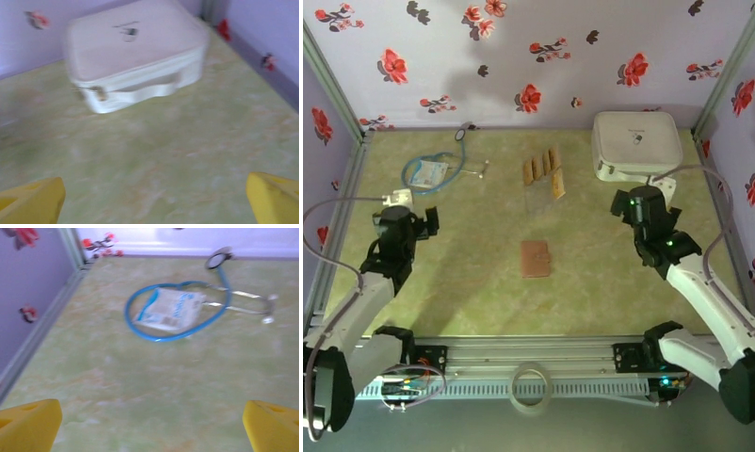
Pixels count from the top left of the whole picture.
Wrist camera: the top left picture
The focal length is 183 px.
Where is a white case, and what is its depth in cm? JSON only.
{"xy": [135, 51], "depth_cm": 32.2}
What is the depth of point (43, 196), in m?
0.08
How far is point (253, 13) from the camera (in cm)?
41.3
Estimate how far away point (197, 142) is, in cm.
31.2
